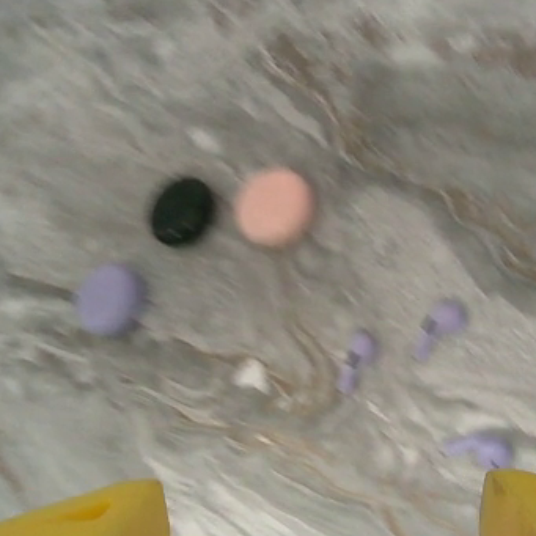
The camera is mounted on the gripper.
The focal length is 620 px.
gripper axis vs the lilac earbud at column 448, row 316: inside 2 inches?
no
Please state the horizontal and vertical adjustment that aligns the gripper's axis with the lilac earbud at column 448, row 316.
right by 2.6 inches; down by 3.4 inches
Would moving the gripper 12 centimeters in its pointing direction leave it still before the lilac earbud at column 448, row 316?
yes
